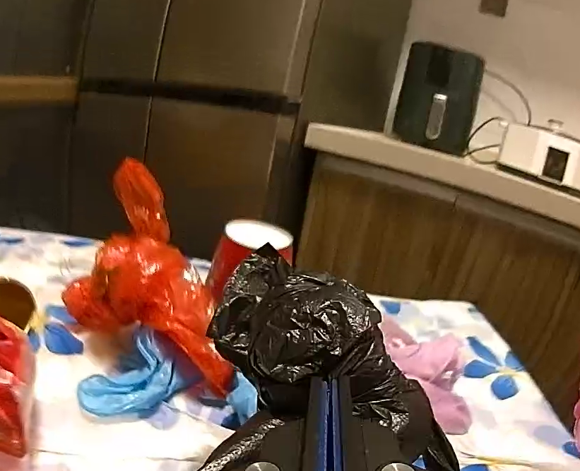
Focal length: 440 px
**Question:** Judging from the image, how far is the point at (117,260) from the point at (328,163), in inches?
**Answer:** 28.8 in.

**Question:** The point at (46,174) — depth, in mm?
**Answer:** 1181 mm.

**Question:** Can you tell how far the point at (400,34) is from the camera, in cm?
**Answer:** 126.8 cm.

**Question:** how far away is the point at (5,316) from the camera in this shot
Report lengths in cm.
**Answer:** 26.7 cm.

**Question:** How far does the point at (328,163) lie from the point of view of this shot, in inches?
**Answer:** 36.8 in.

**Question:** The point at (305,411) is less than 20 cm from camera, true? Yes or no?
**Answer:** Yes.

